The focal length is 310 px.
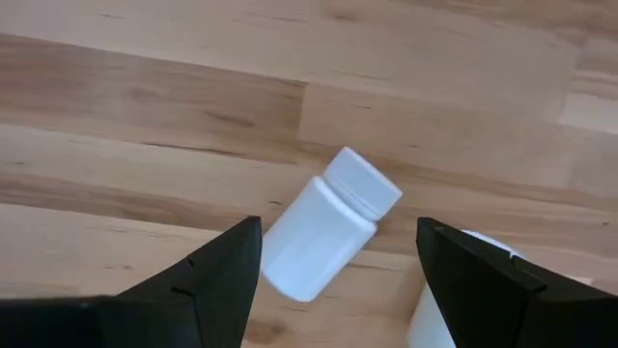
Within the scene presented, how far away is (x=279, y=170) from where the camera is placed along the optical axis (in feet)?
0.565

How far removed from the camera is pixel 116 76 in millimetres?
159

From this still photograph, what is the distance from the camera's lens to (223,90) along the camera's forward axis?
16.1cm

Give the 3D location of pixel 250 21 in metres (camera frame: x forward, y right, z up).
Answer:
(0.153, -0.032, 0.075)

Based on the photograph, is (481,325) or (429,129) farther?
(429,129)

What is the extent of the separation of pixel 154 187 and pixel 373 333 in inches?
6.28

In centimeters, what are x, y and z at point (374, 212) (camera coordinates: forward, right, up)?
(14.2, 2.7, -1.7)

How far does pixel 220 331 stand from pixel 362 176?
0.293 feet

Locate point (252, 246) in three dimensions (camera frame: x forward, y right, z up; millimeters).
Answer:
(93, -18, -21)

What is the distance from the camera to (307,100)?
0.163 m

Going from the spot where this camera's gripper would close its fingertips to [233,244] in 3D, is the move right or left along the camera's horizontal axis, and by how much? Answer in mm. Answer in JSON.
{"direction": "left", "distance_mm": 32}

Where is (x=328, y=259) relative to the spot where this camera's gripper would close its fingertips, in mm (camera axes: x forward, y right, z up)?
(35, -4, -20)

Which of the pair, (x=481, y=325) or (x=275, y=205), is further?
(x=275, y=205)

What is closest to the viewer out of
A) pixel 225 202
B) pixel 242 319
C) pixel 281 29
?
pixel 242 319

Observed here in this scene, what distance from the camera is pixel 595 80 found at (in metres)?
0.163

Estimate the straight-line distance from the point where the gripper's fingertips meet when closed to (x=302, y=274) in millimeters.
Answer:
48

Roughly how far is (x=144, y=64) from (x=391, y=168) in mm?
139

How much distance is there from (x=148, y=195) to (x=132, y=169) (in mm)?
16

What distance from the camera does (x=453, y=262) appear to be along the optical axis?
0.083 metres

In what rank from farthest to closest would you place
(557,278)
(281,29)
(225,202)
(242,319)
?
(225,202), (281,29), (242,319), (557,278)

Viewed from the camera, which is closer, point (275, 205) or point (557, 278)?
point (557, 278)

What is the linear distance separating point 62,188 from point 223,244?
0.485ft

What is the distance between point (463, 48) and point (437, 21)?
19 mm

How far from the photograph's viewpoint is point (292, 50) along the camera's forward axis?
0.157 meters

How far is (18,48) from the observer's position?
15.5 centimetres

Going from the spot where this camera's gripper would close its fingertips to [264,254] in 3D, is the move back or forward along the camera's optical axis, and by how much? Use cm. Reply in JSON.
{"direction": "forward", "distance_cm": 4.4}

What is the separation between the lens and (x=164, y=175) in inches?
6.77
